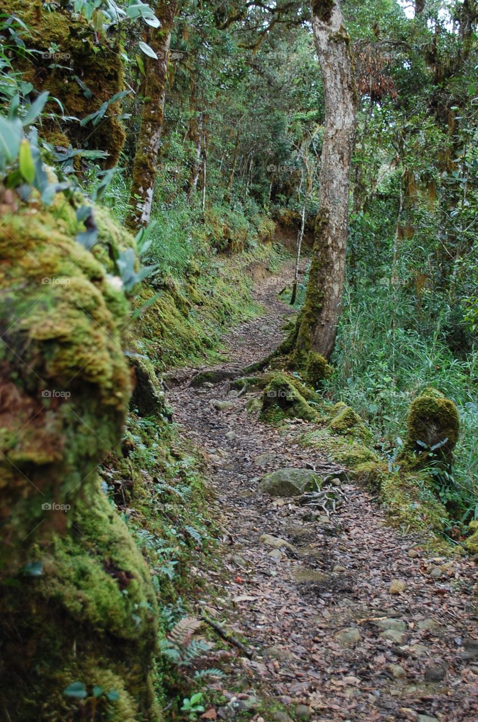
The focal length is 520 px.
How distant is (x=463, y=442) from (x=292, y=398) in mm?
2301

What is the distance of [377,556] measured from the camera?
13.5ft

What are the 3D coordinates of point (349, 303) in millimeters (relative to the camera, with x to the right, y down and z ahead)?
(1804, -937, 8477)

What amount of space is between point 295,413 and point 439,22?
402 inches

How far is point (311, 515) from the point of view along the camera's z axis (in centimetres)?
465

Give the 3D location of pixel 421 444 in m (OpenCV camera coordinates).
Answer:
(1.76, 0.81, 5.00)

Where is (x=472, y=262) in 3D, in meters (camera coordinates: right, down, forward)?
(3.66, -1.55, 8.12)

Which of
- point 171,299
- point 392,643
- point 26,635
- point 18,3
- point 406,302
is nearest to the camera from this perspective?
point 26,635

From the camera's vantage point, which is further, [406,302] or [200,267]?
[200,267]

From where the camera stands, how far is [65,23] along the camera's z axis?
12.6 feet

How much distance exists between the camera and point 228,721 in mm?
2314

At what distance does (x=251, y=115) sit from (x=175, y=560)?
18.4 metres

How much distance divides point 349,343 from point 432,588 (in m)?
4.66

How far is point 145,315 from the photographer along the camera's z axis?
858 centimetres

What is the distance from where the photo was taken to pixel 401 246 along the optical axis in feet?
31.0

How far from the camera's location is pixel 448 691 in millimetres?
2795

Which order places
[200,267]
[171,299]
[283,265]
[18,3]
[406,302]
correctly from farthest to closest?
[283,265] → [200,267] → [171,299] → [406,302] → [18,3]

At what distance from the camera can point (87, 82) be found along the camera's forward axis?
12.9ft

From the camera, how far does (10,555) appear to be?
1302mm

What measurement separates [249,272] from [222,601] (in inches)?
595

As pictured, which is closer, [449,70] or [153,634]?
[153,634]

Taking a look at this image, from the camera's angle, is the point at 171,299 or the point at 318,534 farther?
the point at 171,299

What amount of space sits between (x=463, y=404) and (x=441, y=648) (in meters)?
3.84
